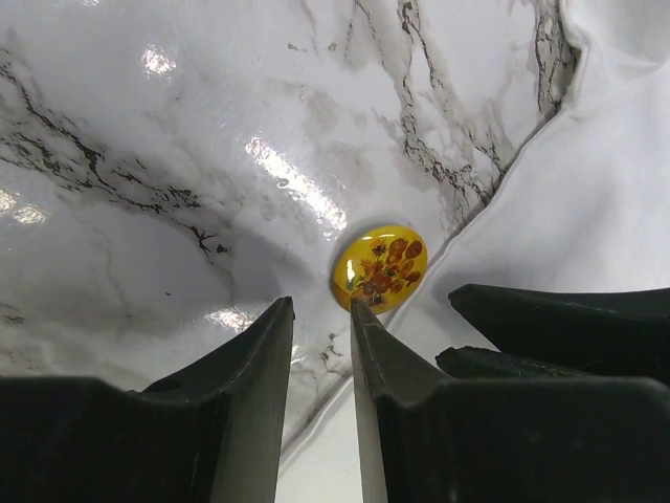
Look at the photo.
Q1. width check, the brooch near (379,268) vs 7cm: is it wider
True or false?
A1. False.

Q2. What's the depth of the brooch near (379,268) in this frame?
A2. Seen from the camera, the brooch near (379,268) lies at a depth of 16.8cm.

